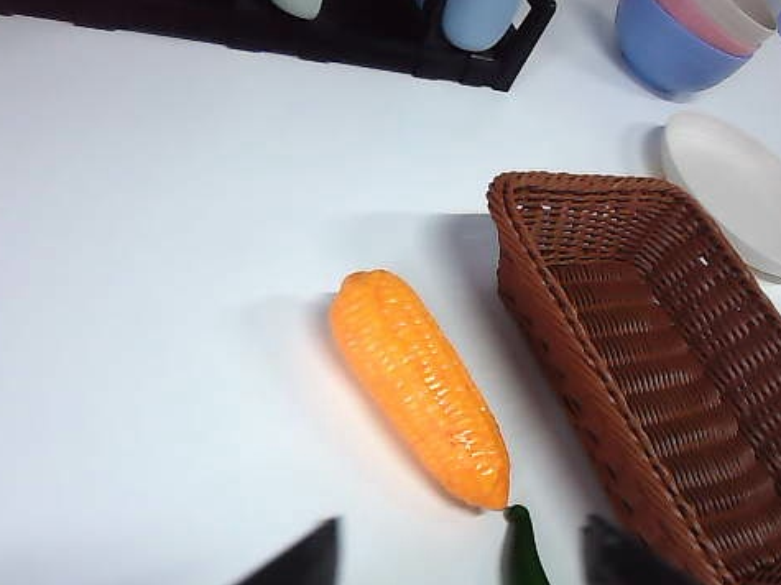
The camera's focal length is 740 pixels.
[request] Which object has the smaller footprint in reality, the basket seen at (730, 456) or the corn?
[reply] corn
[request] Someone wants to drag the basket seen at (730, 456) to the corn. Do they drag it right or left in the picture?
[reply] left
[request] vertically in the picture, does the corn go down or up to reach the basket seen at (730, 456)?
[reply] down
